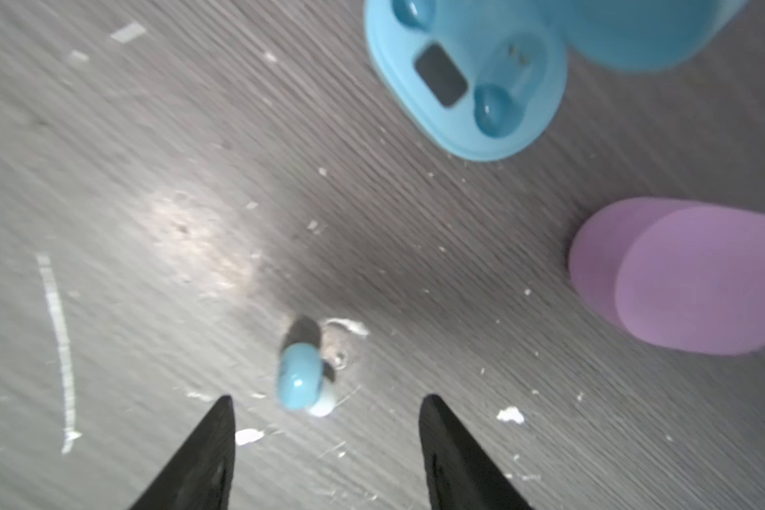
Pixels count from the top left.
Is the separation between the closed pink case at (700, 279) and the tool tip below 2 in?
no

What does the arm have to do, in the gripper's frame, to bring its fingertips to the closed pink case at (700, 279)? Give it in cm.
right by 10.0 cm / up by 3.5 cm / forward by 1.3 cm

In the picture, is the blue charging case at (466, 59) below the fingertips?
no

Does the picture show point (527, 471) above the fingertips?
no

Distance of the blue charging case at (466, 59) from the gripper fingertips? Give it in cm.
9.7 cm

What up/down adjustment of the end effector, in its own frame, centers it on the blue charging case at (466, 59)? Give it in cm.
up by 8.5 cm

